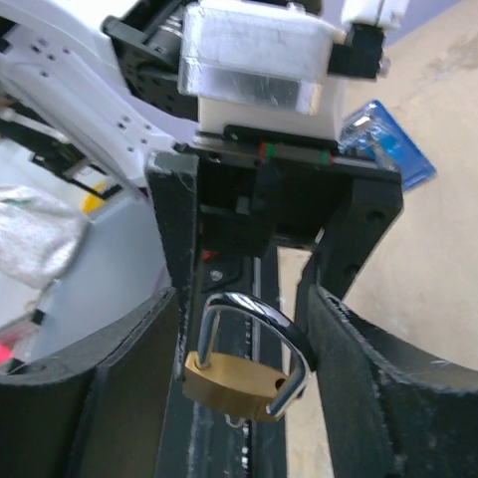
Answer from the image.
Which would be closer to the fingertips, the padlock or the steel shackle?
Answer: The steel shackle
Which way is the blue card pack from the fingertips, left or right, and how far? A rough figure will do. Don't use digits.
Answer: Right nineteen centimetres
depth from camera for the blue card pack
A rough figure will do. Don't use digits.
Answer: Forty-three centimetres
